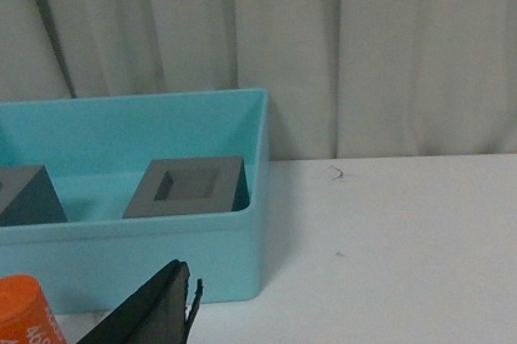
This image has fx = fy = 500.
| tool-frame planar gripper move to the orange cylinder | 22cm to the left, then 18cm down |
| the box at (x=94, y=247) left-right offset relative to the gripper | 19cm to the left |
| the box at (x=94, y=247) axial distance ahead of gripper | 21cm |
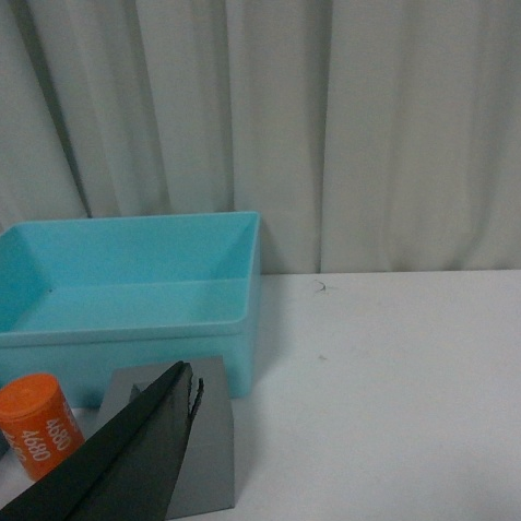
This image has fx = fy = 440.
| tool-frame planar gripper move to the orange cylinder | 22cm to the left, then 18cm down |
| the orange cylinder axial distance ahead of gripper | 14cm |
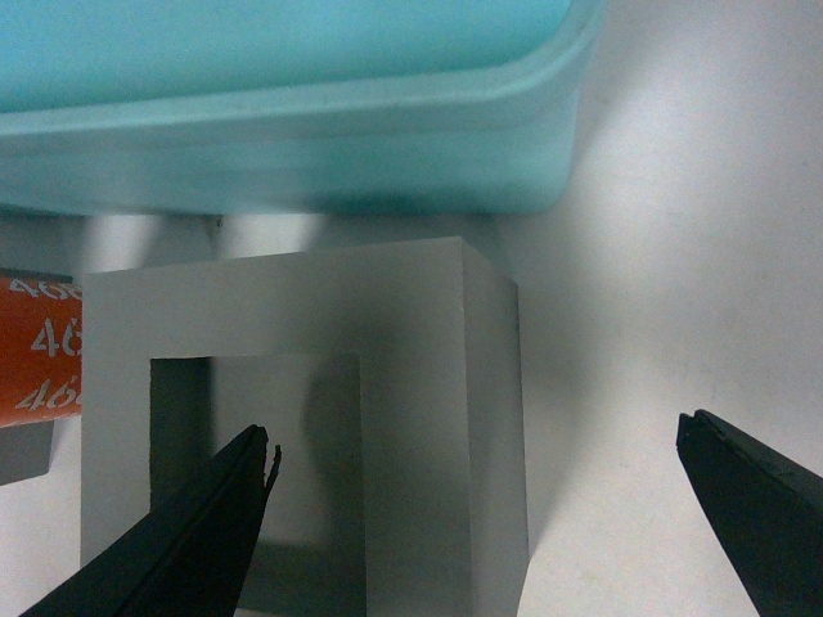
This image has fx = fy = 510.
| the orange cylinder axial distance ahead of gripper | 5cm |
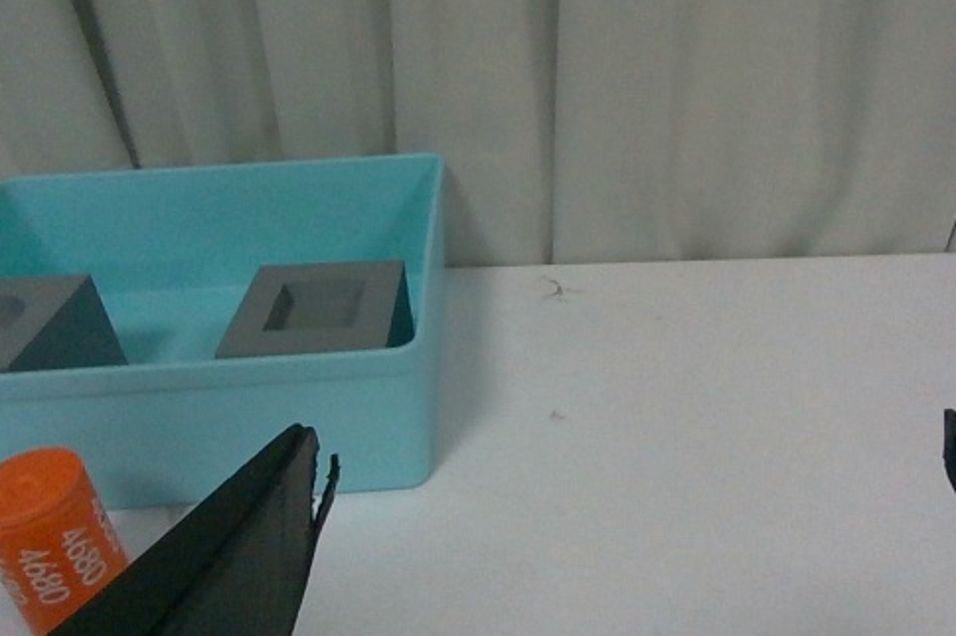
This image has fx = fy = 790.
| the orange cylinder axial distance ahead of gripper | 14cm |
